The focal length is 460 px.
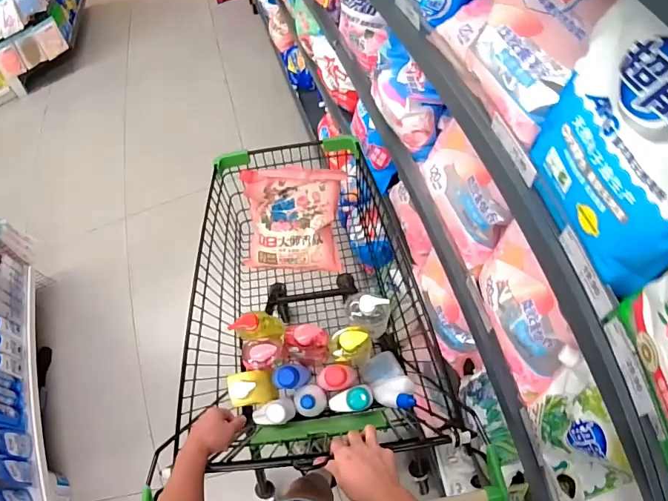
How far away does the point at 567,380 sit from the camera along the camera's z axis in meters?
0.529

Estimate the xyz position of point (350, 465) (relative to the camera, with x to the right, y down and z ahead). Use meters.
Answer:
(0.022, 0.281, 0.555)

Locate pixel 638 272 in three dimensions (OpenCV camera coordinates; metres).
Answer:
(0.291, 0.011, 0.369)

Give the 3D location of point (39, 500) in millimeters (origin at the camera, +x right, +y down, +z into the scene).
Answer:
(-983, 782, 1110)

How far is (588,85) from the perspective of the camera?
372 millimetres

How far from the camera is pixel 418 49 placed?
0.654m

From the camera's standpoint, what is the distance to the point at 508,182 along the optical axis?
0.527 meters

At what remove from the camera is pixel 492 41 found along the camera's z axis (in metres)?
0.495

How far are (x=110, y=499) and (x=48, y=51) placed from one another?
94.23 inches

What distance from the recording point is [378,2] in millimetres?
743

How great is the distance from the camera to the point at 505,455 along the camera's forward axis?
76.7 centimetres

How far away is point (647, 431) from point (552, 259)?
0.698 feet

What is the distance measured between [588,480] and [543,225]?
0.332m

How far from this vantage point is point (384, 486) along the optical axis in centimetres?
52.5

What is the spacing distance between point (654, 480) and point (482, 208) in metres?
0.477

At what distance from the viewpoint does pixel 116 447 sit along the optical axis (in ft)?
4.536
